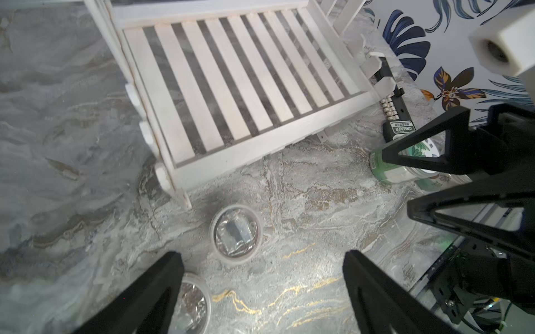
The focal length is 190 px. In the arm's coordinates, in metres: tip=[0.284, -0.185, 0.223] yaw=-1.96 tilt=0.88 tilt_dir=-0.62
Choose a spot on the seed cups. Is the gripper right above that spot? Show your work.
Seed cups: at (192, 306)
Where the gripper would land: (226, 245)
Error right in the picture ≈ -0.039 m
Error up in the picture ≈ -0.055 m
Picture right, in the arm's axes = (cos(yaw), sin(yaw)) = (cos(-1.96), sin(-1.96)) = (-0.379, -0.925)
Picture up, in the arm's axes = (-sin(yaw), cos(yaw)) = (0.925, -0.379)
Move = error right · picture right + error up · picture up = -0.039 · (-0.379, -0.925) + (-0.055) · (0.925, -0.379) = (-0.036, 0.057) m
New position = tip + move = (0.284, -0.185) + (-0.036, 0.057) = (0.248, -0.128) m
Length of the move = √((-0.036)² + 0.057²) = 0.067 m
Lined up (within 0.02 m)? 0.067 ≥ 0.02, so no
